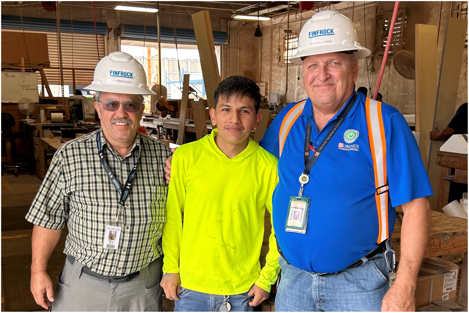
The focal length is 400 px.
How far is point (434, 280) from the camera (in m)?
2.332
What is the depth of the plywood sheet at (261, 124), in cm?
442.2
